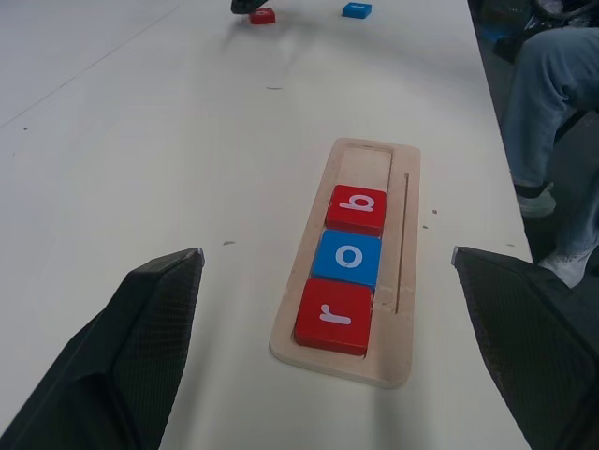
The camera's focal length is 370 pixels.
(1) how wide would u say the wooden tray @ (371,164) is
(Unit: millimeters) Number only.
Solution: 62
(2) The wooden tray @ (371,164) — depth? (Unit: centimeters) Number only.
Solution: 25.5
